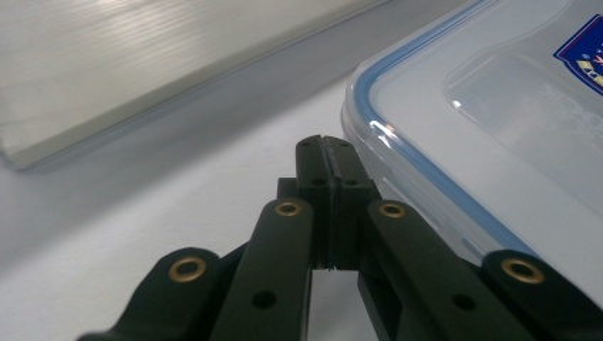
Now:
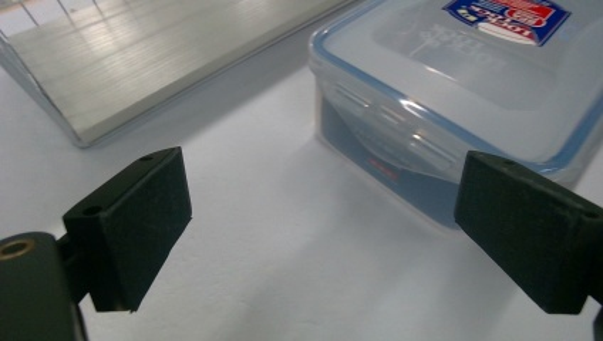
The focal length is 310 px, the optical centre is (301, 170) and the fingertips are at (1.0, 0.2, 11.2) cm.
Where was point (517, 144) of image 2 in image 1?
out of view
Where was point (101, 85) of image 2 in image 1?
[56, 77]
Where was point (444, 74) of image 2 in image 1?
[559, 186]
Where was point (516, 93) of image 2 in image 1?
out of view
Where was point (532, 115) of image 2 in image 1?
out of view
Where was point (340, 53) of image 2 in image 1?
[396, 116]
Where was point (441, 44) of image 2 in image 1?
[559, 128]
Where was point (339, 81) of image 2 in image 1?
[393, 173]
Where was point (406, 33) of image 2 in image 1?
[500, 94]
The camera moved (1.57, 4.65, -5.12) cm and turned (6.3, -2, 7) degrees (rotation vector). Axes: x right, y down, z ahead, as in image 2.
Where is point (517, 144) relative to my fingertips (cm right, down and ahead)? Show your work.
In image 1: out of view, so can't triangulate
Estimated depth ≈ 11.6 cm
Right of the camera = (x - centre x) × depth / focal length = (517 - 301) × 11.6 / 310 = 8.1 cm
Down from the camera = (y - centre y) × depth / focal length = (144 - 170) × 11.6 / 310 = -1.0 cm
From the fingertips = (right, down, depth) - fingertips = (8.1, -1.0, 11.6) - (1.0, 0.2, 11.2) = (7.1, -1.2, 0.4) cm
Between the fingers? no
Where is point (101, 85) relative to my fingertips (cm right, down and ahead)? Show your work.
In image 1: (56, 77)
Lens distortion: small
With the camera's turn undone = (56, 77) rotated by (-6.3, 2, -7) degrees = (71, 143)
Parallax in y = 143 - 85 = 58 px
Pixels from centre = 143 - 170 = -27 px
Depth = (focal length × move down - pixels from centre × move ahead) / parallax = (310 × 4.65 - (-27) × (-5.12)) / 58 = (1441.5 - 138.24) / 58 = 1303.26 / 58 = 22.5 cm
Right of the camera ≈ -14.7 cm
Down from the camera ≈ -6.2 cm
From the fingertips = (right, down, depth) - fingertips = (-14.7, -6.2, 22.5) - (1.0, 0.2, 11.2) = (-15.7, -6.4, 11.3) cm
Between the fingers? no
